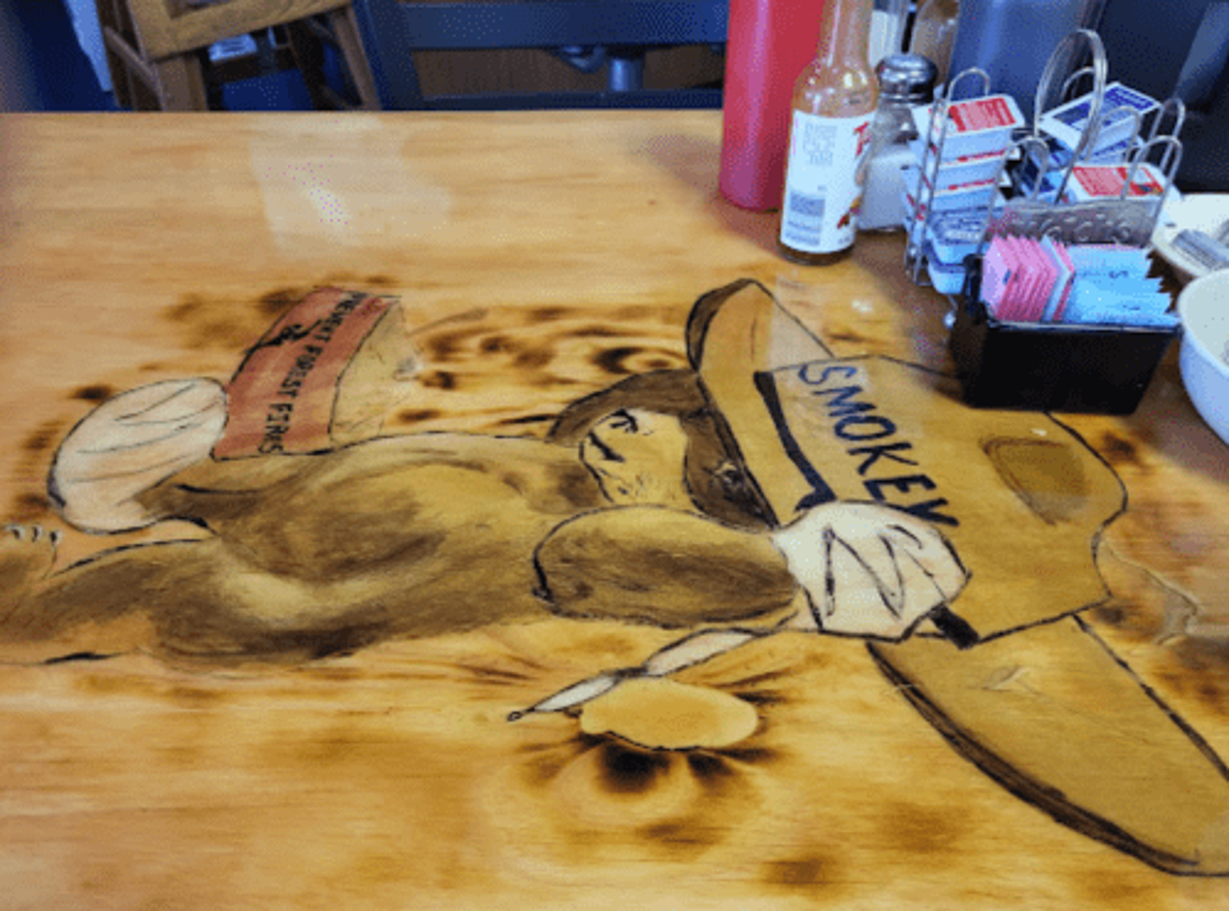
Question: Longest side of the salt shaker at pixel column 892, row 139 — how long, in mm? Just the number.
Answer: 109

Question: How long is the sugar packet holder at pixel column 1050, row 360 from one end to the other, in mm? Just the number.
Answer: 104

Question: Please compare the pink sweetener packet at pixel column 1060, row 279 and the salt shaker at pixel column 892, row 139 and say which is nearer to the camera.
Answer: pink sweetener packet

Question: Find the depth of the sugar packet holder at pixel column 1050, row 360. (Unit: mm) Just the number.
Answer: 647

